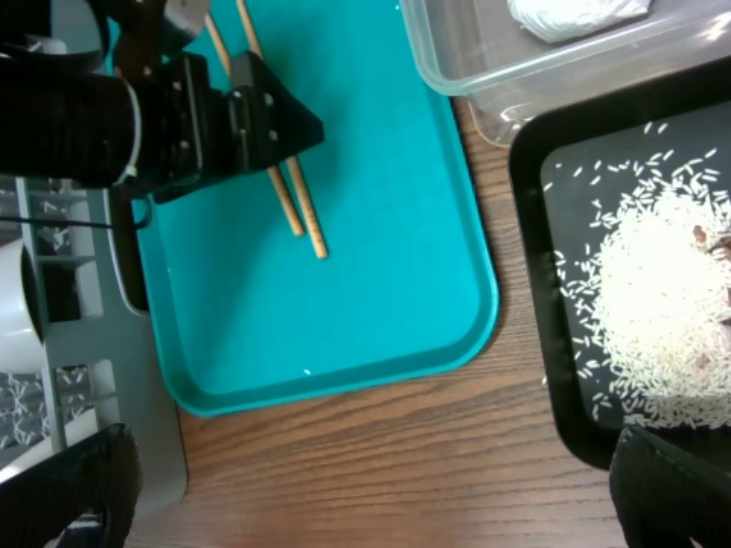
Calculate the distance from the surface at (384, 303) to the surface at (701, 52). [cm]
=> It comes to 22.5 centimeters.
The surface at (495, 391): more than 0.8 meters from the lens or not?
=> no
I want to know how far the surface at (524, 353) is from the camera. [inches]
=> Estimated at 11.9 inches.
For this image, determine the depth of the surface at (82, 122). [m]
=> The surface at (82, 122) sits about 0.242 meters away.
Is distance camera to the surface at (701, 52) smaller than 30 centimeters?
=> yes
